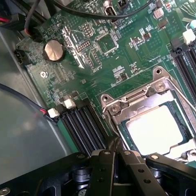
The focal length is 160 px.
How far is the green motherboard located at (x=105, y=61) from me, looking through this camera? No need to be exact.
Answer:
Approx. 6 inches
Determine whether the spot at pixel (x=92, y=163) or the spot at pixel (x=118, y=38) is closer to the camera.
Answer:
The spot at pixel (x=92, y=163)
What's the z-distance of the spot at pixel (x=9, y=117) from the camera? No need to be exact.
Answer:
Approx. 5 inches
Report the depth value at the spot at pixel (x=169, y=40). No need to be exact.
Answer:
Approx. 6 inches
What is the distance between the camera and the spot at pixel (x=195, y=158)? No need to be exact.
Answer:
Approx. 6 inches
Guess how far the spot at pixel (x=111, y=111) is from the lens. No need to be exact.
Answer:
Approx. 6 inches
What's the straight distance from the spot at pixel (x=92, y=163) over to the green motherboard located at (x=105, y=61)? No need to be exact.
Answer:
Approx. 4 inches
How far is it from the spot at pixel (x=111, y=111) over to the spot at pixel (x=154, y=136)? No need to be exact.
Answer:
Approx. 2 inches
